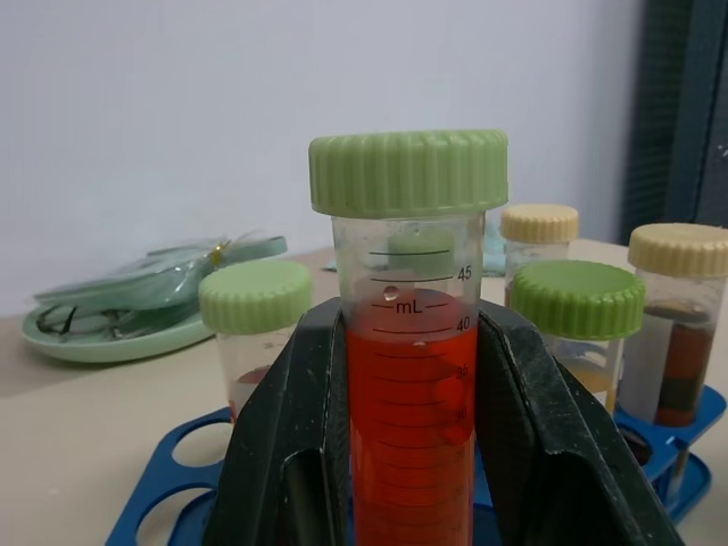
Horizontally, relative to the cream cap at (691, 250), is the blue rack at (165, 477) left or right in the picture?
left

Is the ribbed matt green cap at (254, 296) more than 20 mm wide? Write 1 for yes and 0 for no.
1

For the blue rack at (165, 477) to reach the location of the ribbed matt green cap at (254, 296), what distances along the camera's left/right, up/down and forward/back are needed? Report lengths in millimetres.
right 42 mm, up 70 mm, back 31 mm

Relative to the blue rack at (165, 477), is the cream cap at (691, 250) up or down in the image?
up

